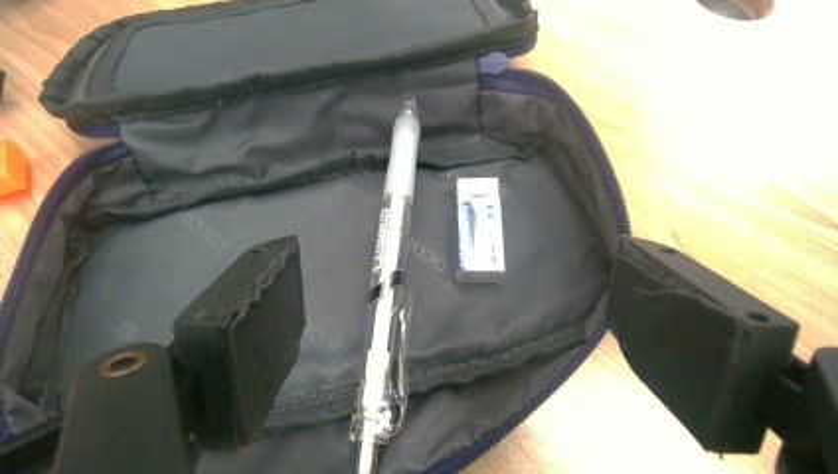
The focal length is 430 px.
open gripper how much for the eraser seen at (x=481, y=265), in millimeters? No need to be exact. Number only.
17
